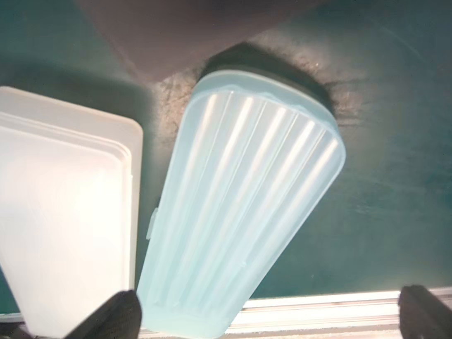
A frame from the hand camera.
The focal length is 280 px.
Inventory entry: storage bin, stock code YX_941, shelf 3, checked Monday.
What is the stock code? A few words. Stock code YX_941
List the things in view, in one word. Cases
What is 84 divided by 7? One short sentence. 84 divided by 7 is 12.
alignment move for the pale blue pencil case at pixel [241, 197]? 0.5 in to the left, 0.3 in up
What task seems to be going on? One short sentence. The gripper seems to be reaching for the pale blue ribbed case.
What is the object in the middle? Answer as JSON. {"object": "pale blue ribbed plastic case"}
